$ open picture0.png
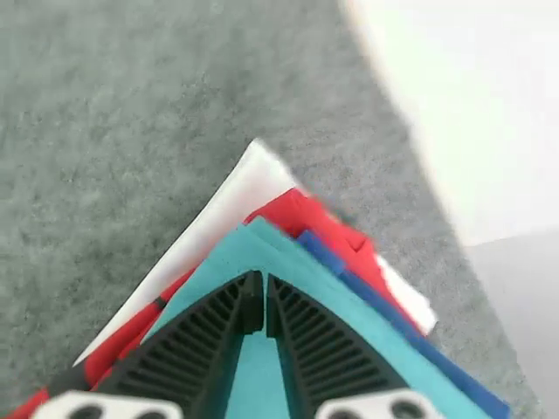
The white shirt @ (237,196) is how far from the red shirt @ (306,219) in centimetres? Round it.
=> 5
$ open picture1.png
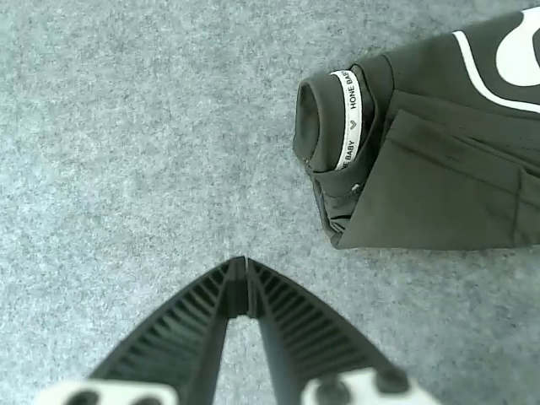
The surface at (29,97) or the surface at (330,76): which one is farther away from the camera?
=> surface at (29,97)
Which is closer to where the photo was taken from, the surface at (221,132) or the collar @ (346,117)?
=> collar @ (346,117)
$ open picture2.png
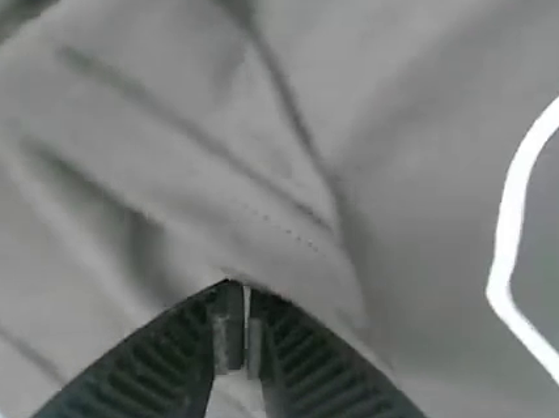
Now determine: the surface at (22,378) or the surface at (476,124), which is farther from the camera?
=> surface at (22,378)
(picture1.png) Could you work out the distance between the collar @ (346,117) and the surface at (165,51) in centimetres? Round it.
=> 14
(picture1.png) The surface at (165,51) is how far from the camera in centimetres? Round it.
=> 27
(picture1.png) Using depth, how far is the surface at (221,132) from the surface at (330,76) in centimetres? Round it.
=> 8
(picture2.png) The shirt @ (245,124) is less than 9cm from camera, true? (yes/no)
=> No
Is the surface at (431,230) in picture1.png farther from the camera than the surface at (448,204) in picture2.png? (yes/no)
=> Yes
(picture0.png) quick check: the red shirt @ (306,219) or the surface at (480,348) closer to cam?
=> red shirt @ (306,219)
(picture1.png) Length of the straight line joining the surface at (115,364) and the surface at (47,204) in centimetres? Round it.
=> 24
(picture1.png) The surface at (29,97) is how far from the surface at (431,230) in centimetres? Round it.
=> 29
